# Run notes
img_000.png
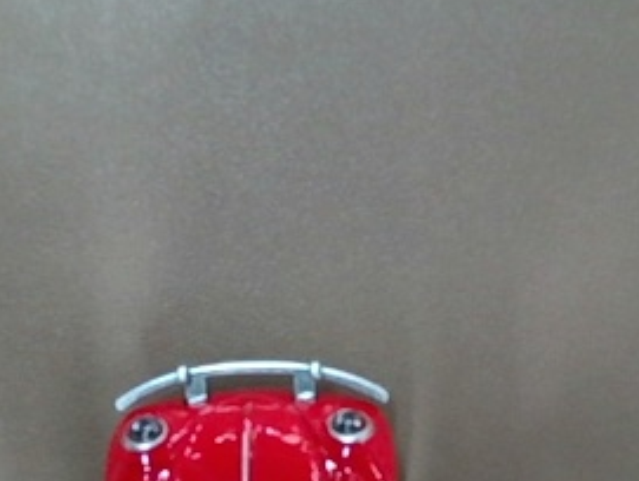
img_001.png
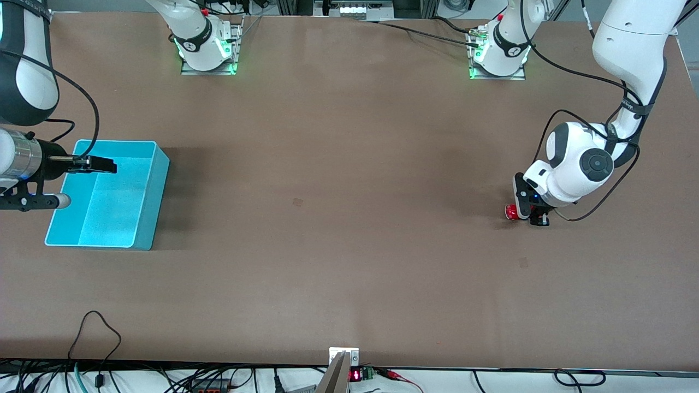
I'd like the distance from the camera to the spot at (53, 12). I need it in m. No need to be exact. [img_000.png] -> Estimated at 0.16 m.
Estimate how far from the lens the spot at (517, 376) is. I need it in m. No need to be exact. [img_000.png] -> 0.15 m.
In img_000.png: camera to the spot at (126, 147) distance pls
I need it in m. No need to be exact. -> Around 0.15 m.
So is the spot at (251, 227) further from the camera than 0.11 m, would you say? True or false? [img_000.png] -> True.
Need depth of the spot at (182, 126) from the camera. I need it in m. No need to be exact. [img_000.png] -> The camera is 0.15 m from the spot at (182, 126).
